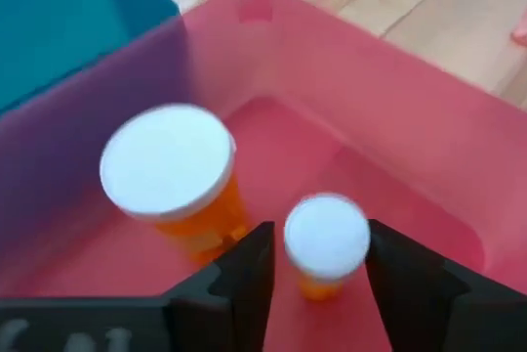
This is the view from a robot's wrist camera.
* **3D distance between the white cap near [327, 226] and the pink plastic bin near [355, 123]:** 107 mm
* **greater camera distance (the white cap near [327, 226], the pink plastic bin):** the pink plastic bin
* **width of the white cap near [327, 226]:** 25 mm
